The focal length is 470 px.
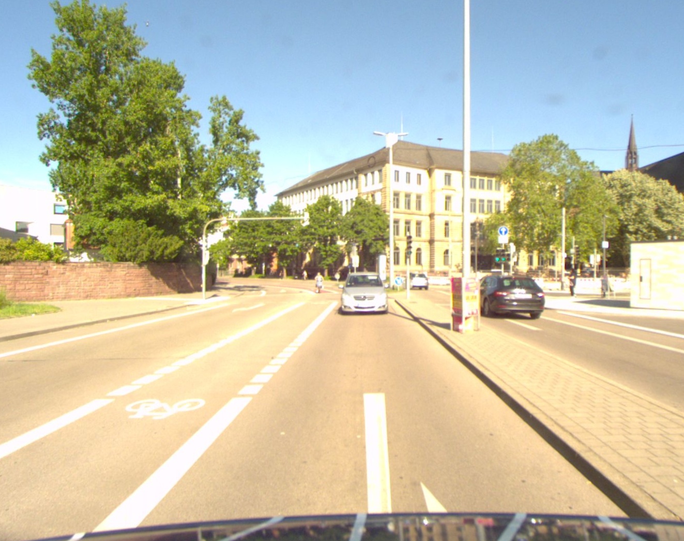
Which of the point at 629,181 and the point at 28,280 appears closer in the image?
the point at 28,280

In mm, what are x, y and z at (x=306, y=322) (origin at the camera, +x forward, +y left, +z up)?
(16340, 1164, -1794)

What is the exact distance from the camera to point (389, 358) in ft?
29.8

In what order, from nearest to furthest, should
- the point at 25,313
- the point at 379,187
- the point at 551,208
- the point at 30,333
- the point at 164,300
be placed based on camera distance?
the point at 30,333, the point at 25,313, the point at 164,300, the point at 551,208, the point at 379,187

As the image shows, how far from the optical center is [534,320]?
624 inches

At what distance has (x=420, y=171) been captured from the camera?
79.6m

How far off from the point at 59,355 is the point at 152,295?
23.1m

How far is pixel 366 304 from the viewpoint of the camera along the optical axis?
17.6 m

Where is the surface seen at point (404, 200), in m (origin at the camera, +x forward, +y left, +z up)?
(77.75, -10.65, 11.60)

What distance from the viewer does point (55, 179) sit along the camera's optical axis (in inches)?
1395

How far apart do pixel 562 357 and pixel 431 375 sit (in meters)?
3.02

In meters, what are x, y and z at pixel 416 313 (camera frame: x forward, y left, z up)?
(16.90, -2.74, -1.56)

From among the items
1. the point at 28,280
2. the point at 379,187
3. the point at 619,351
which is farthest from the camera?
the point at 379,187

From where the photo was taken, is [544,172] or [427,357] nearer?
[427,357]

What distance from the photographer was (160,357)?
33.2 ft

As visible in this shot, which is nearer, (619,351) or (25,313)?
(619,351)

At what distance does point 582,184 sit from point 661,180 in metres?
16.2

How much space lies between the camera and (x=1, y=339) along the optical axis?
1286 cm

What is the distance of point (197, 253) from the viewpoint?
127 ft

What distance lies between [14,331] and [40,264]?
44.6 ft

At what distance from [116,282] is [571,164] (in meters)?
59.4

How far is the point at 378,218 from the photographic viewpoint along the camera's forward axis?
67.6m

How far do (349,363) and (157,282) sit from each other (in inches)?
1098
